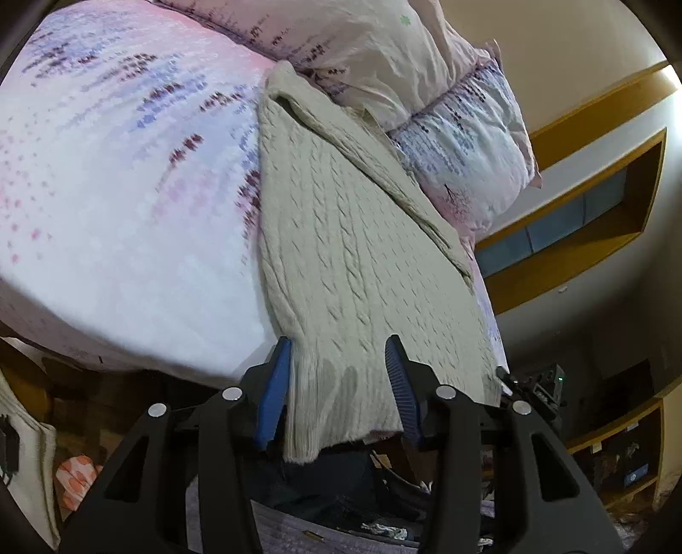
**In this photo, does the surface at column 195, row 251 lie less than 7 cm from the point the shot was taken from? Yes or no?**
no

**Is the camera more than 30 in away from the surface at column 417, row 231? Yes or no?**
no

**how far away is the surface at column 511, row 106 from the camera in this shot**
43.4 cm

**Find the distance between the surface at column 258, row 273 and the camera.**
14.1 cm

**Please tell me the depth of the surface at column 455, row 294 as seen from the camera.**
39.5 cm

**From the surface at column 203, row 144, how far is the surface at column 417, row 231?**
30.5 cm

